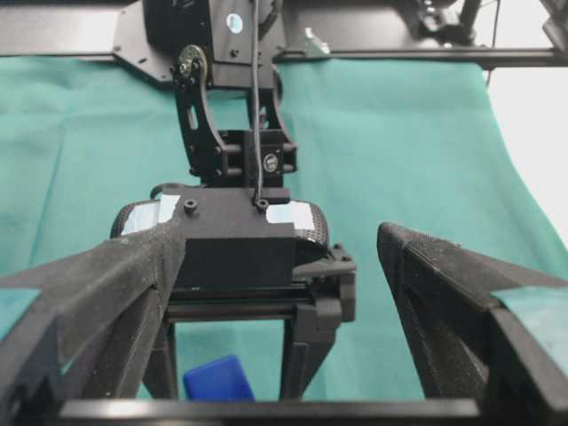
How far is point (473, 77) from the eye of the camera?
0.669 meters

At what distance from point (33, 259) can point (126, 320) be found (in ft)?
1.276

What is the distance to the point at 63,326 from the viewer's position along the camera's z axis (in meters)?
0.089

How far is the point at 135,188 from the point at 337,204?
19.4 cm

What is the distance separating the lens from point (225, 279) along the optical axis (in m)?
0.234

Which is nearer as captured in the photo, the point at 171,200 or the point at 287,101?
the point at 171,200

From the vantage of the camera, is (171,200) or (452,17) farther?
(452,17)

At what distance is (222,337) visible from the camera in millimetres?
451

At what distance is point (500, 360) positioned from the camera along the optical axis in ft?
0.309

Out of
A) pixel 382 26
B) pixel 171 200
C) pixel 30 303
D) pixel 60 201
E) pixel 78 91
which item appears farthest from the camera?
pixel 382 26

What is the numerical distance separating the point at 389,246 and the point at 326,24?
2.076ft

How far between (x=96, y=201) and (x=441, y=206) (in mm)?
329

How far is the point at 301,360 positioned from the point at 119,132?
394 millimetres

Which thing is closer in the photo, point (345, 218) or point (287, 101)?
point (345, 218)

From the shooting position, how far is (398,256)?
145 millimetres

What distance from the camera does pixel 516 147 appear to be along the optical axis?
60.3 centimetres

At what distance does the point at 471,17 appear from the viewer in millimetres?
731

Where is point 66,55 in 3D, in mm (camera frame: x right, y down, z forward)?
(-240, -178, 650)

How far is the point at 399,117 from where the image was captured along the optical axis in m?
0.624

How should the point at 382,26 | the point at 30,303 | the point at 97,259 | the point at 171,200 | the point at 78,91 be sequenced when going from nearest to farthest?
the point at 30,303 → the point at 97,259 → the point at 171,200 → the point at 78,91 → the point at 382,26

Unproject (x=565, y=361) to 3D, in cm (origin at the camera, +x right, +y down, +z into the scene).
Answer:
(4.6, 2.4, 8.8)

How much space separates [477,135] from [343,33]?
0.225m

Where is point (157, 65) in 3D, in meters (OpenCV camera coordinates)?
(-0.130, -0.161, 0.628)
